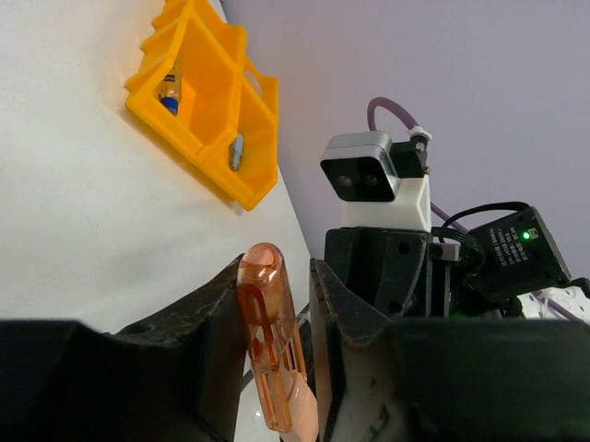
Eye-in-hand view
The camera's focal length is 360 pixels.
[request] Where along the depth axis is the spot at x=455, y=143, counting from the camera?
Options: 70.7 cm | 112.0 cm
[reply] 70.7 cm
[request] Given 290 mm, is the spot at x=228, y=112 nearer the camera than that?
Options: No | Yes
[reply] No
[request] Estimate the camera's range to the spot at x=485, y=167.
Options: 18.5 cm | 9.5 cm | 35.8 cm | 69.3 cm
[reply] 69.3 cm
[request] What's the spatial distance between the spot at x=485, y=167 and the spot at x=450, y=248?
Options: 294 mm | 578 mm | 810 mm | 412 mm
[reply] 578 mm
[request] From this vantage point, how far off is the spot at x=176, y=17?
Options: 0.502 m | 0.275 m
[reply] 0.502 m
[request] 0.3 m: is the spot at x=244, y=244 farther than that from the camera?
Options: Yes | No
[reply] Yes
